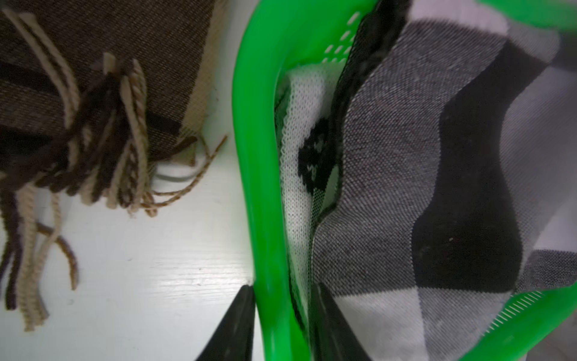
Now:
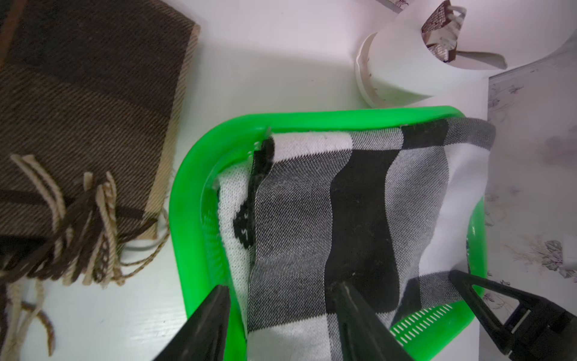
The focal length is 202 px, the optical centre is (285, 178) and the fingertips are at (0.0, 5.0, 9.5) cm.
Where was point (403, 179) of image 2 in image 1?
[528, 118]
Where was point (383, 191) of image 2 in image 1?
[498, 133]
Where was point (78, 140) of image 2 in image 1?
[96, 9]
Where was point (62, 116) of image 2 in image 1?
out of view
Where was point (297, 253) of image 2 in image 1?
[392, 200]
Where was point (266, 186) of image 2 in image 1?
[368, 92]
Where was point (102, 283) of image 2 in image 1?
[130, 209]
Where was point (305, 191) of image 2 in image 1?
[411, 113]
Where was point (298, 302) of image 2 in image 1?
[378, 269]
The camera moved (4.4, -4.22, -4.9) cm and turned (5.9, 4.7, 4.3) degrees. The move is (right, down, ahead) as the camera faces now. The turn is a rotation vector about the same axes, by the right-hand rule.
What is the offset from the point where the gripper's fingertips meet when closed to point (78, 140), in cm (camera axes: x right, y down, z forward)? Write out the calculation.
Match in image 1: (96, 9)
Lens distortion: small
With the camera's turn undone = (96, 9) rotated by (-5.9, -4.7, -4.3) degrees = (67, 44)
Disparity in y = 44 − 140 = -96 px
Pixels from centre = 44 − 178 = -134 px
Depth = (focal length × move down − pixels from centre × move ahead) / disparity = (202 × (-4.22) − (-134) × (-4.9)) / (-96) = (-852.44 − 656.6) / (-96) = -1509.04 / (-96) = 15.7 cm
Right of the camera ≈ -16.1 cm
Down from the camera ≈ -2.7 cm
From the fingertips = (right, down, depth) − fingertips = (-16.1, -2.7, 15.7) − (0.0, 5.0, 9.5) = (-16.1, -7.7, 6.2) cm
Between the fingers? no
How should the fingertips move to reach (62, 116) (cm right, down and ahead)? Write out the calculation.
Match in image 1: out of view, so can't triangulate
Depth by eye ≈ 15.8 cm
Right of the camera ≈ -17.5 cm
Down from the camera ≈ -4.5 cm
From the fingertips = (right, down, depth) − fingertips = (-17.5, -4.5, 15.8) − (0.0, 5.0, 9.5) = (-17.5, -9.5, 6.3) cm
Between the fingers? no
